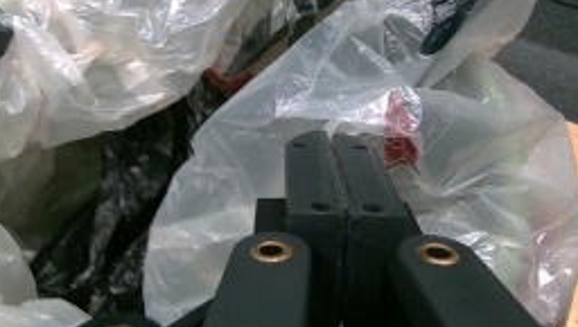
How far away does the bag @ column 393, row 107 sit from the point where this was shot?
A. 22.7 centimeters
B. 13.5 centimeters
B

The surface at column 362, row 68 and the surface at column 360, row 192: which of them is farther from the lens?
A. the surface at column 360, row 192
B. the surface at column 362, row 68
B

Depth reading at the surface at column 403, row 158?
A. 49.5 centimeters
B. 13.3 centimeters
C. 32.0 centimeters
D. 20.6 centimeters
B

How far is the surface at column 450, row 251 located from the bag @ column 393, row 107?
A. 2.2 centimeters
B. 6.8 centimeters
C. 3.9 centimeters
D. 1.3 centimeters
B

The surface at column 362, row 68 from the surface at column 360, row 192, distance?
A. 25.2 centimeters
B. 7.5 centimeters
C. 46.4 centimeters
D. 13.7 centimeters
B

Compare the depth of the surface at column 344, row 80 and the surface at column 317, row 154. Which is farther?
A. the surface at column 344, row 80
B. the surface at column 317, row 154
A

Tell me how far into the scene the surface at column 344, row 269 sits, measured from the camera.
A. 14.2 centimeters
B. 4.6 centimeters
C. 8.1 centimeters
C

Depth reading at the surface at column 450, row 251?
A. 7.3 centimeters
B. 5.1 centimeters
A

